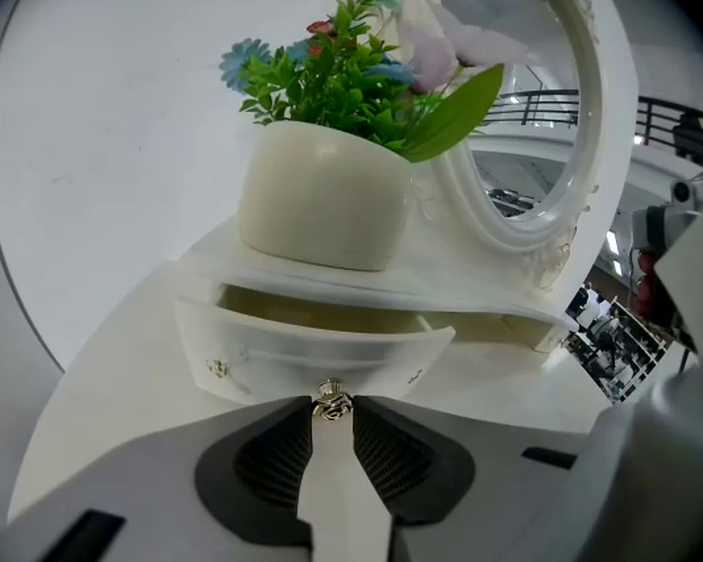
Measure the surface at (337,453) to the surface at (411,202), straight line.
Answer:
26.4cm
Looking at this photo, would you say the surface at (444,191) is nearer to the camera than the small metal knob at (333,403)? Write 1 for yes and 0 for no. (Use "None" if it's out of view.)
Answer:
0
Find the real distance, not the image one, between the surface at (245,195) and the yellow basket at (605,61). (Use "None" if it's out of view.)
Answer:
None
